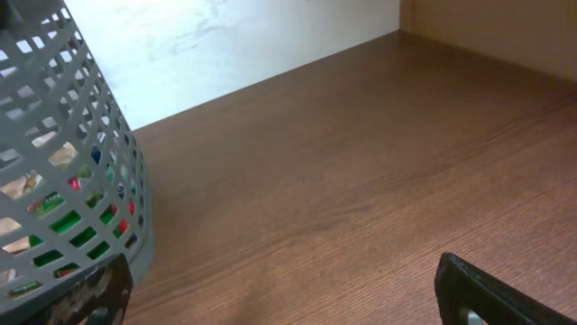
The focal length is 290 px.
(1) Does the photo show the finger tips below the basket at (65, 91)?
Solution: yes
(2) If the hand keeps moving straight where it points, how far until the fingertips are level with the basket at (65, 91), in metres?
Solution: 0.168m
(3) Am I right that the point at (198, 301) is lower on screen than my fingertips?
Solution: yes
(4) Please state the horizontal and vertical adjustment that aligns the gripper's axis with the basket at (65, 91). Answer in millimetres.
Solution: 183mm to the left / 24mm up
